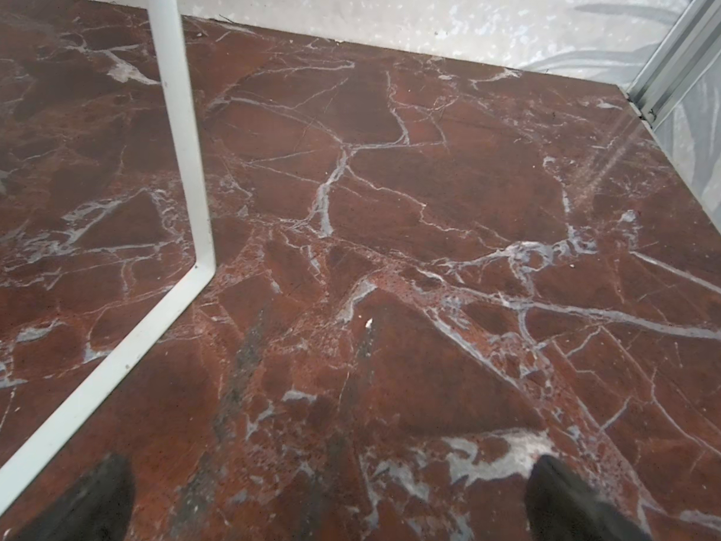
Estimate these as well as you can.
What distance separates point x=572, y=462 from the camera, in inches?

Approximately 7.3in.

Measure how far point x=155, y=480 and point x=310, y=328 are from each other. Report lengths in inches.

3.3in or so.

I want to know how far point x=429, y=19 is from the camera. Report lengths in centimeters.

Roughly 39.3cm.

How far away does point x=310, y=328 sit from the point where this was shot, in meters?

It's roughly 0.195m from the lens.

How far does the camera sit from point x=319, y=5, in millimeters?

About 379mm from the camera.

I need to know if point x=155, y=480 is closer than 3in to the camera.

nope

